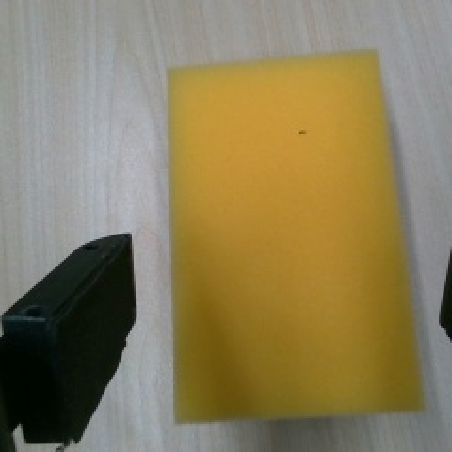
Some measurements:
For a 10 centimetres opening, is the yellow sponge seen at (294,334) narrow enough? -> Yes.
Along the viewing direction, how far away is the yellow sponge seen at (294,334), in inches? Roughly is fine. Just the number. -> 5
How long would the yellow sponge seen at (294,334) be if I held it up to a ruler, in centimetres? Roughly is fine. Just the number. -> 11
